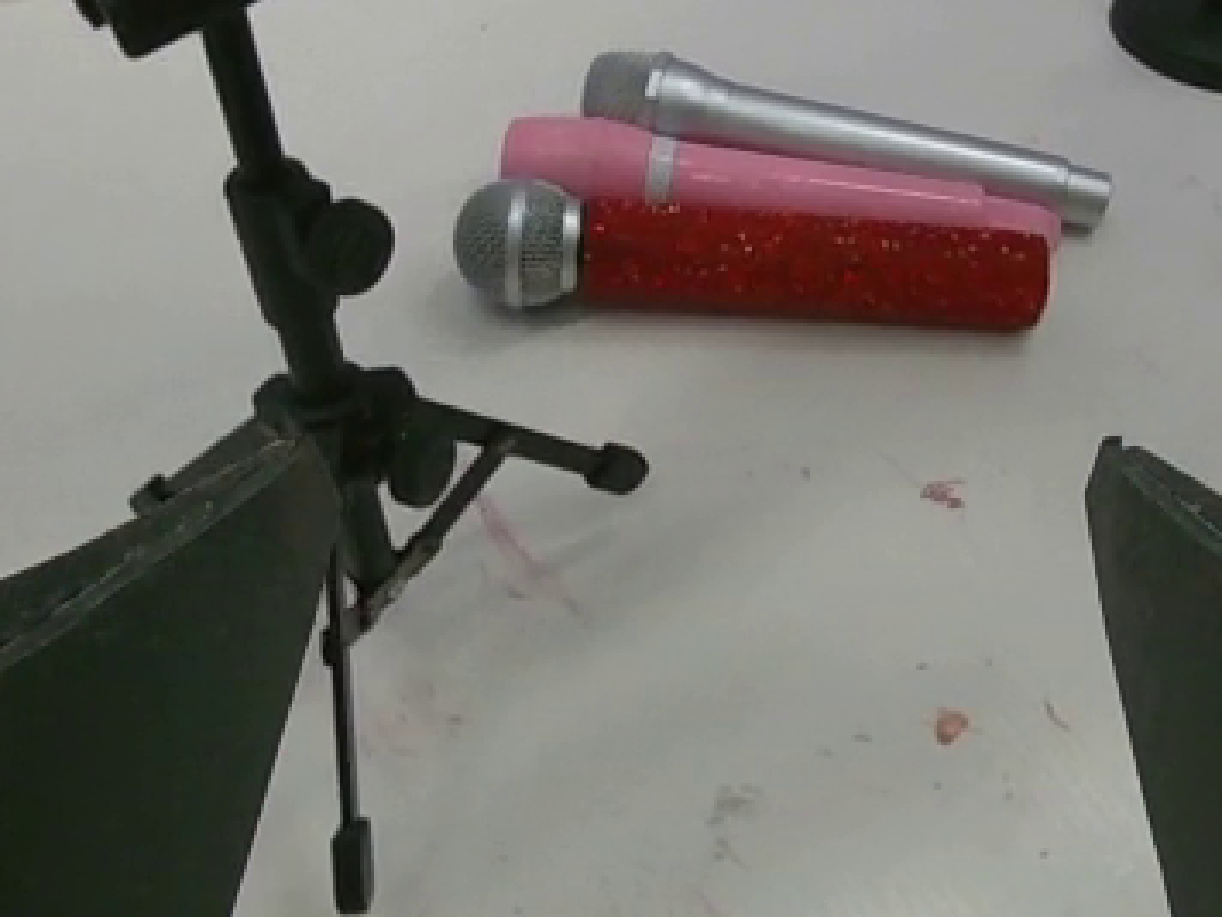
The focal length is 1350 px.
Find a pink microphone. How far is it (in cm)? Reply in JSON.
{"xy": [585, 156], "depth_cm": 54.9}
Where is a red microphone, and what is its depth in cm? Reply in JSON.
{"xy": [537, 245], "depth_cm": 50.6}
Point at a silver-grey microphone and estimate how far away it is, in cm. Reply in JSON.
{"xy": [660, 91], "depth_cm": 58.2}
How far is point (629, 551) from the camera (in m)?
0.460
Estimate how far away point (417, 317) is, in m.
0.530
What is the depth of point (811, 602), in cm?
45.1
